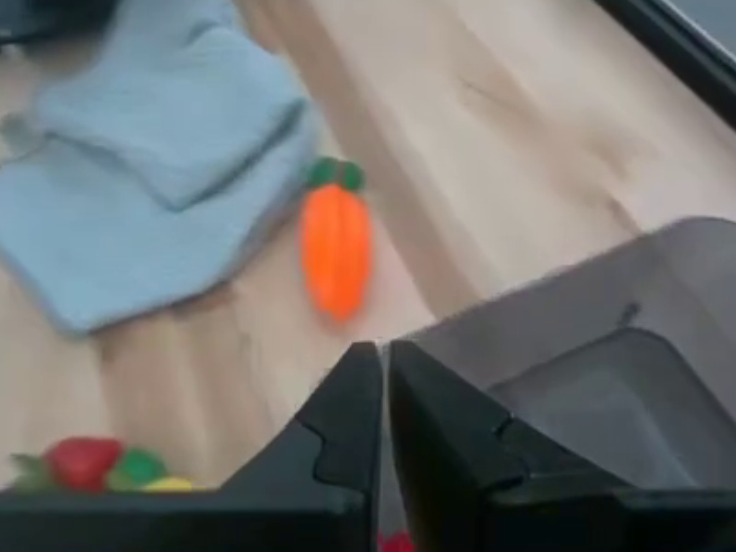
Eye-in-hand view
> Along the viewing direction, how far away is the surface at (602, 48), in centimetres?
42.4 cm
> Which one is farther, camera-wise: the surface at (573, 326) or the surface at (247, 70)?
the surface at (247, 70)
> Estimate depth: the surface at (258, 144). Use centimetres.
34.6 cm
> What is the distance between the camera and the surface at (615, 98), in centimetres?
39.9 cm
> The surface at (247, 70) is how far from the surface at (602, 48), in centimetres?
24.7 cm
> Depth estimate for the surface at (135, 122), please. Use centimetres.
36.0 cm
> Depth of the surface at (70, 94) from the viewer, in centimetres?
38.0 cm
